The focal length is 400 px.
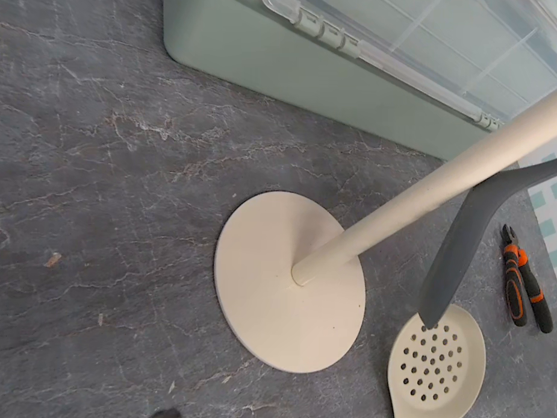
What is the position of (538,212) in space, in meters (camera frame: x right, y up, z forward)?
(0.535, -0.007, 0.732)

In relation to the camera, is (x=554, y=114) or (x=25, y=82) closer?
(x=554, y=114)

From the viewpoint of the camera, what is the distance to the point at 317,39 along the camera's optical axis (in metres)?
0.296

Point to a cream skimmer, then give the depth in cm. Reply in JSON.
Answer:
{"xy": [435, 362], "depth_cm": 34.8}

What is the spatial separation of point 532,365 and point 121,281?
0.496 m

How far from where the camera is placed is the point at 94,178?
28.7 centimetres

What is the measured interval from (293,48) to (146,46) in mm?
114

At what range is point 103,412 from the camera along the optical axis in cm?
24.0

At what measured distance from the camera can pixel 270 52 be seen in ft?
1.066

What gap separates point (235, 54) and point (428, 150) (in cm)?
28.0

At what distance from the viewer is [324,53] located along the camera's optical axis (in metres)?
0.322

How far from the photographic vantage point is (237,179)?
0.343 meters

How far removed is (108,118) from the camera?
12.12 inches

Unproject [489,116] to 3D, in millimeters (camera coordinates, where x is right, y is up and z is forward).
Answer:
(239, 99, 416)

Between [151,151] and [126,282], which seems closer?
[126,282]

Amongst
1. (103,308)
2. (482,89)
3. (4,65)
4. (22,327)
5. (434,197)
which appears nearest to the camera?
(434,197)

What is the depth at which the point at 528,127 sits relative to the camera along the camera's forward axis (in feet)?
0.529

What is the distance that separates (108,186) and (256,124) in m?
0.135
